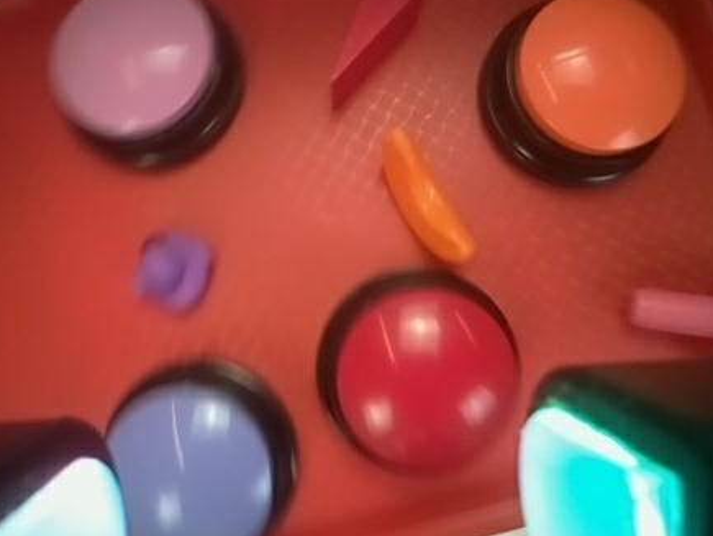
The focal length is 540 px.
depth of the point at 236,463 ... 8 inches
d(the point at 159,435, the point at 464,345) ... 5 inches
nearer of the point at 177,190 and the point at 423,305 ... the point at 423,305
